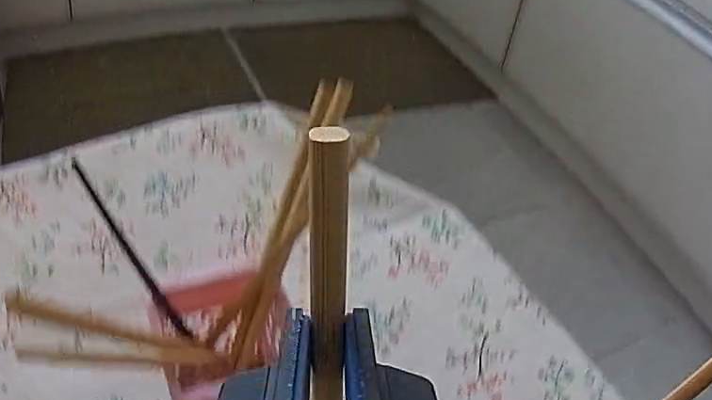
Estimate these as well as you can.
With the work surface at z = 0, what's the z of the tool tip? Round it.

25 cm

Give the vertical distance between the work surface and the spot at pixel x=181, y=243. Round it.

0 cm

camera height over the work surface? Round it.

36 cm

